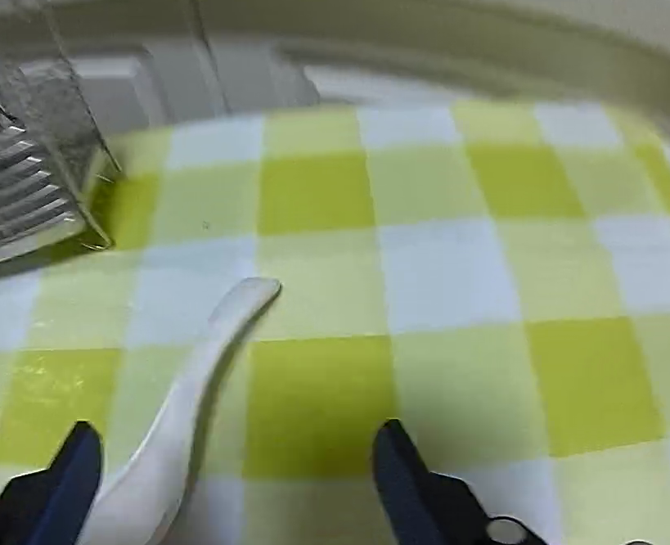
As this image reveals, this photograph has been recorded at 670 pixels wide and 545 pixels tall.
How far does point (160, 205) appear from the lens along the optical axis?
0.837 feet

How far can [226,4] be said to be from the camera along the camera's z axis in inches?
13.89

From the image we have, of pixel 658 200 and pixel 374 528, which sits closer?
pixel 374 528

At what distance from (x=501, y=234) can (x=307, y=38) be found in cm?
22.9

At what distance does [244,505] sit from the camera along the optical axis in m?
0.159

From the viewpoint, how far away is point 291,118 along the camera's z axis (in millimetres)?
294

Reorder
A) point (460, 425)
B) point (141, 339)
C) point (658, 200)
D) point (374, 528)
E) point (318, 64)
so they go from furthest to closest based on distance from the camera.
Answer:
point (318, 64)
point (658, 200)
point (141, 339)
point (460, 425)
point (374, 528)

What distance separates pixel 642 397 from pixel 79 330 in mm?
248

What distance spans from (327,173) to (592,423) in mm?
174

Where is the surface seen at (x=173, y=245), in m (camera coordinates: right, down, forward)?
(-0.078, -0.014, 0.237)

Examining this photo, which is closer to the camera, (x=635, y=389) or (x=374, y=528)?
(x=374, y=528)

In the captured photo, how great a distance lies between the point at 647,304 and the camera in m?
0.202

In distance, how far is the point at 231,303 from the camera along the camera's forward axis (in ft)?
0.697

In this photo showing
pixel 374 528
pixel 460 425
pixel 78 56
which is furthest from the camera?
pixel 78 56

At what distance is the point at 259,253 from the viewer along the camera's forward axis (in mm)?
230

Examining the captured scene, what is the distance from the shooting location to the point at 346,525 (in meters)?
0.154

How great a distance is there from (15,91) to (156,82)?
0.310 metres

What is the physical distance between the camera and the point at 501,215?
237 mm

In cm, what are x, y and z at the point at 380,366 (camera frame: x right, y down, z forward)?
(1.8, 3.5, 19.1)

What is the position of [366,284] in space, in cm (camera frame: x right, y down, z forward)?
(1.3, 0.5, 21.6)

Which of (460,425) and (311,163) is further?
(311,163)

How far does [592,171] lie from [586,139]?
0.100ft

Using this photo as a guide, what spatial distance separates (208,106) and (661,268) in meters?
0.399
